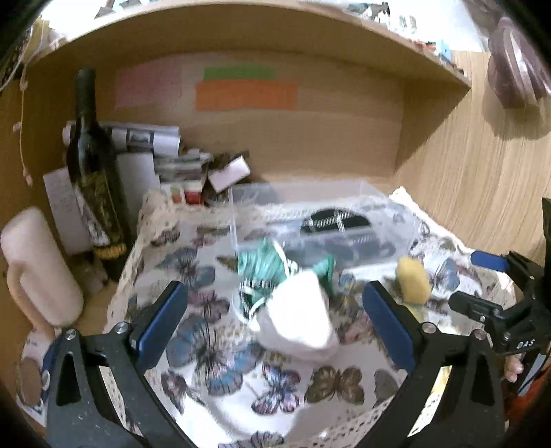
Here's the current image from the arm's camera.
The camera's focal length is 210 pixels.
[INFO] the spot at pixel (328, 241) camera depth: 0.229 meters
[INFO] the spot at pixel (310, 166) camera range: 0.482 meters
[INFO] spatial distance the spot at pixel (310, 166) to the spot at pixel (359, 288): 0.322 meters
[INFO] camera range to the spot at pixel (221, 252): 0.297 meters
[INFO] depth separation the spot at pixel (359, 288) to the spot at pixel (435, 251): 0.045 meters
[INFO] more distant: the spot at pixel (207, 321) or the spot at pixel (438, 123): The spot at pixel (438, 123)
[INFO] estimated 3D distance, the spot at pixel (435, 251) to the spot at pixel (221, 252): 0.355 meters
